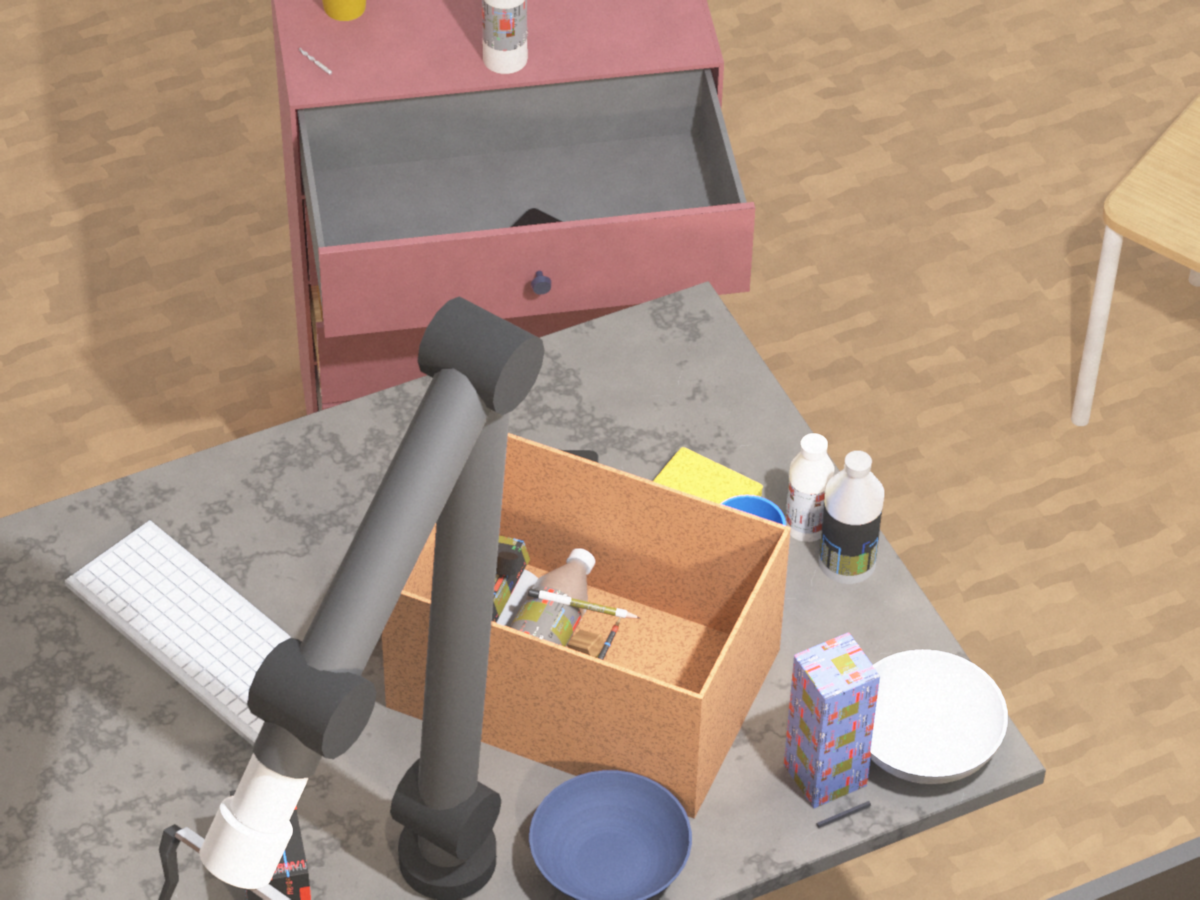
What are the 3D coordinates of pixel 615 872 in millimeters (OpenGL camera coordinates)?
(17, -462, -3615)

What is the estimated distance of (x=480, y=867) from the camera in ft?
11.746

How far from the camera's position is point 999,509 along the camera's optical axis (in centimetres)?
507.0

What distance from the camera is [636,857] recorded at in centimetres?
362.9

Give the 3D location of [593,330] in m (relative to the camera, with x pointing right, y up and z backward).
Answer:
(-0.008, 0.150, -4.161)

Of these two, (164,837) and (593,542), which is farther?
(593,542)

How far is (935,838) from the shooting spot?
15.301 feet

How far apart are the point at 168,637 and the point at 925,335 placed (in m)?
1.860

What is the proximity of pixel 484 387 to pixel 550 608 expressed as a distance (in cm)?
69.6

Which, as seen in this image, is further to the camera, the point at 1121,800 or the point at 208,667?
the point at 1121,800

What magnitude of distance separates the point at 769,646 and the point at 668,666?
0.409 ft

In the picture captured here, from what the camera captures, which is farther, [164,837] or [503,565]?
[503,565]

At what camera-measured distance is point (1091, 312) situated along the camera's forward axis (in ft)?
16.427

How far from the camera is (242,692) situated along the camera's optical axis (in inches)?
147.89

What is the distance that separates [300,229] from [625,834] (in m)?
1.268

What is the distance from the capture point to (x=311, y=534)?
3.933 metres

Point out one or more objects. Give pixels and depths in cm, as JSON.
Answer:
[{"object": "bowl", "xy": [935, 717], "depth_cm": 376.1}]

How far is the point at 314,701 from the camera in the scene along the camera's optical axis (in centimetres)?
303.0
